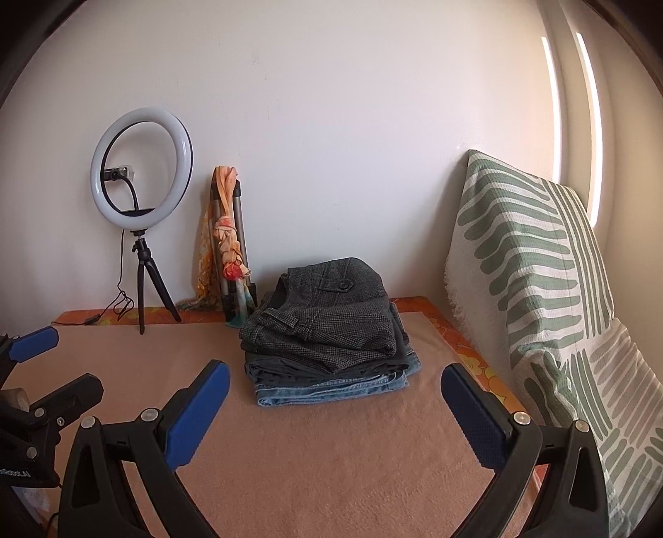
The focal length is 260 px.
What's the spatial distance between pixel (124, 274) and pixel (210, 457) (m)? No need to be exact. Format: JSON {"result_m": 0.52}
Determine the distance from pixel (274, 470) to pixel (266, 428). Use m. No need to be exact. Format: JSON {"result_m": 0.07}
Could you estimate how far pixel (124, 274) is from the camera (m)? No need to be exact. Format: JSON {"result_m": 0.50}
